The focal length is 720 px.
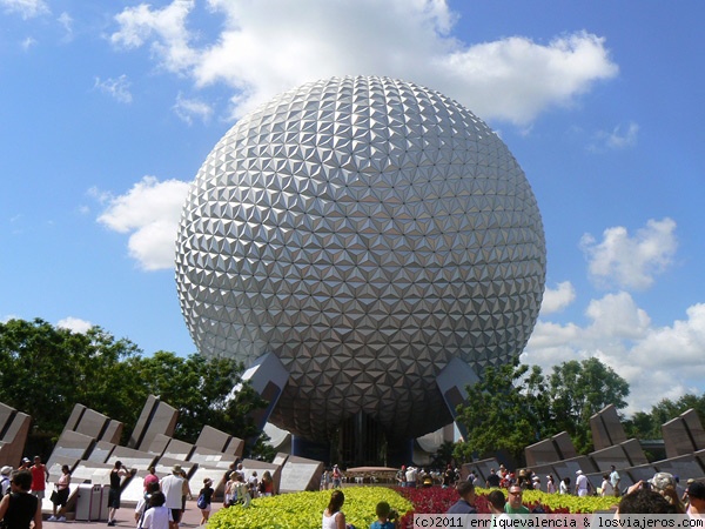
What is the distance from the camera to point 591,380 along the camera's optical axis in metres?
35.8

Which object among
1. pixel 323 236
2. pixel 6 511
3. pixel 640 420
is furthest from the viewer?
pixel 640 420

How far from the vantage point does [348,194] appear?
29.9 metres

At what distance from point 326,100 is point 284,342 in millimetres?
10980

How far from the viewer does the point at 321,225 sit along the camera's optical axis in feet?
97.6

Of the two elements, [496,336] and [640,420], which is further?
[640,420]

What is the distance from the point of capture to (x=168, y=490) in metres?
11.4

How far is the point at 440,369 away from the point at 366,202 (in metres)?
8.17

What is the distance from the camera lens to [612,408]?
23.7m

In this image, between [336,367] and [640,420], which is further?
[640,420]

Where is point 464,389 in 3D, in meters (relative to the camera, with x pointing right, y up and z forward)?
(4.70, -5.25, 30.28)

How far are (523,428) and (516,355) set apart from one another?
21.3 feet

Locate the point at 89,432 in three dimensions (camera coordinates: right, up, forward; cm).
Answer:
(-874, -557, 2403)

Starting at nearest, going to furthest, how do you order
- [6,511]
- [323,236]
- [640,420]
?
[6,511], [323,236], [640,420]

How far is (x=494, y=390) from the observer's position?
29266mm

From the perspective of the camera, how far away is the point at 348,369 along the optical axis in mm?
31328

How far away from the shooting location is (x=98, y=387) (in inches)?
1206

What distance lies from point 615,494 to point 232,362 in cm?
1768

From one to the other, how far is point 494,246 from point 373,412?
9.47 m

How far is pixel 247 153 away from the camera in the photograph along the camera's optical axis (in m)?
31.7

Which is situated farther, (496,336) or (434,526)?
(496,336)

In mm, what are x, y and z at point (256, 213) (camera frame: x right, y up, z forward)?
(-4013, 2142, 30266)

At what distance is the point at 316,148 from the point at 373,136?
8.09 ft
